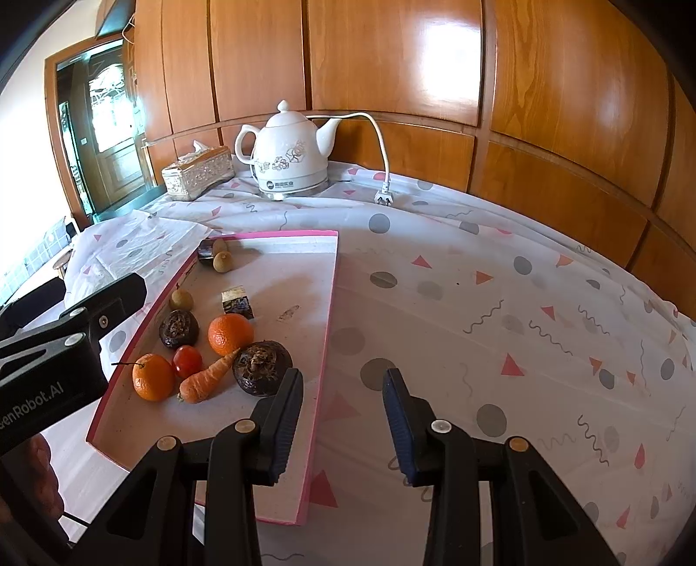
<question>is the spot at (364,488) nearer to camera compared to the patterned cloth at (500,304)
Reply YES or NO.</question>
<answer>YES</answer>
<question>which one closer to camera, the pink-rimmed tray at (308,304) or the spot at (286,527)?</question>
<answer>Should be the spot at (286,527).</answer>
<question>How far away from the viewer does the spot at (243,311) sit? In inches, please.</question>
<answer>It's roughly 9 in from the lens.</answer>
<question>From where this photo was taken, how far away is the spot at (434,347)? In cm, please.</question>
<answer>Around 23 cm.</answer>
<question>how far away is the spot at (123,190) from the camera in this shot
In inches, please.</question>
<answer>I'd estimate 108 in.</answer>
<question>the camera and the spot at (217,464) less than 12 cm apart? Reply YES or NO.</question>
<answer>YES</answer>
